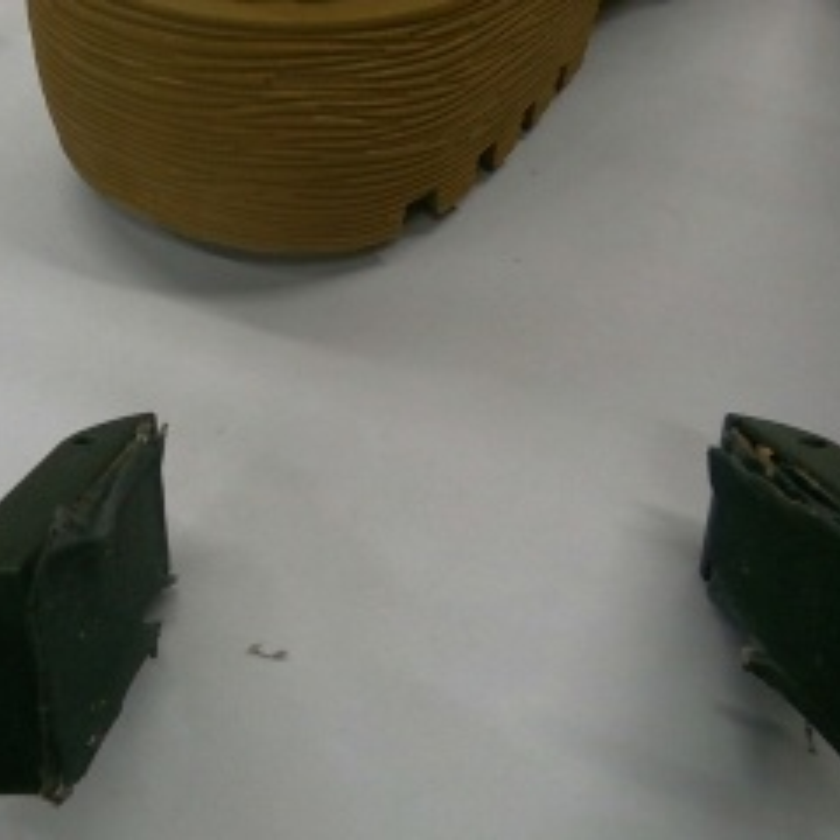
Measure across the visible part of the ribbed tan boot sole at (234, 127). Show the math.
Real size: about 8.8 cm
Opposite edges: (57, 127), (526, 127)
Size in the image = 526 - 57 = 469 px
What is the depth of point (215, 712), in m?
0.095
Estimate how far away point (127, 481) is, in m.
0.078
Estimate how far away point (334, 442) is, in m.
0.118
